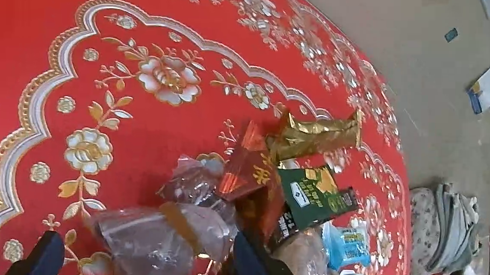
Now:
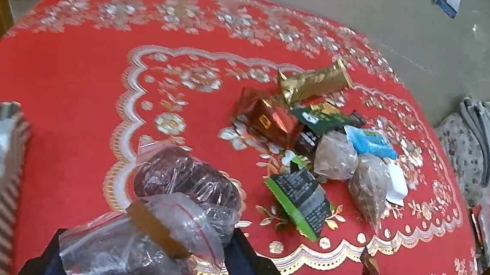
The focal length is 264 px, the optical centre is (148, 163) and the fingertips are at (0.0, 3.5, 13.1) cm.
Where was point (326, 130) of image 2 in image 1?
[310, 225]
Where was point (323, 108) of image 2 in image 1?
[320, 178]
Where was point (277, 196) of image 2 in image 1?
out of view
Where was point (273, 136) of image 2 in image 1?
[239, 207]
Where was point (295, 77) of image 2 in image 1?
[305, 121]
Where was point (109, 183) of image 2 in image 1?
out of view
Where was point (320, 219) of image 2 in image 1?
out of view
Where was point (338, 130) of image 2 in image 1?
[318, 228]
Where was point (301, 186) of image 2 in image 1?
out of view
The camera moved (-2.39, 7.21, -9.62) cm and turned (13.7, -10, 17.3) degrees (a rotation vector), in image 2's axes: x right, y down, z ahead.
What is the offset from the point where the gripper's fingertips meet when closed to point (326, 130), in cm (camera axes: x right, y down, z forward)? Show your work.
Same point in image 1: (310, 225)
Lens distortion: too large to triangulate
Depth ≈ 22.9 cm
Right of the camera ≈ 18.7 cm
Down from the camera ≈ -3.5 cm
From the fingertips = (right, down, depth) − fingertips = (18.7, -3.5, 22.9) − (0.0, 3.5, 13.1) = (18.7, -7.0, 9.8) cm
Is that point where the fingertips would close? no
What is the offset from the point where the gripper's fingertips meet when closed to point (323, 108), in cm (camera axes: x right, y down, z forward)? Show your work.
Same point in image 1: (320, 178)
Lens distortion: too large to triangulate
Depth ≈ 26.0 cm
Right of the camera ≈ 21.0 cm
Down from the camera ≈ -6.6 cm
From the fingertips = (right, down, depth) − fingertips = (21.0, -6.6, 26.0) − (0.0, 3.5, 13.1) = (21.0, -10.1, 12.9) cm
Is that point where the fingertips would close? no
